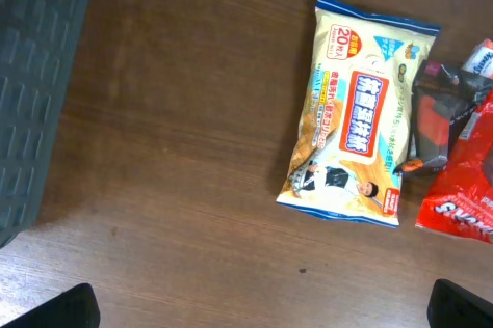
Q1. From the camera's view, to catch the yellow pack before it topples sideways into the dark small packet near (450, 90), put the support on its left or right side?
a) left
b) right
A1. b

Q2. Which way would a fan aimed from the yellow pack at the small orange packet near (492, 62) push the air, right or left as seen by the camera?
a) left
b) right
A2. b

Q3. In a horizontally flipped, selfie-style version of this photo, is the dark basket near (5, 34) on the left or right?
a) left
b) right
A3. b

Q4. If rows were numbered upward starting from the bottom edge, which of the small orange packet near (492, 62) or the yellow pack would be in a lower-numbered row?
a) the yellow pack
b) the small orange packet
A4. a

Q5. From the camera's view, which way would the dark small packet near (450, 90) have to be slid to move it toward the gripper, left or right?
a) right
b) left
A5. b

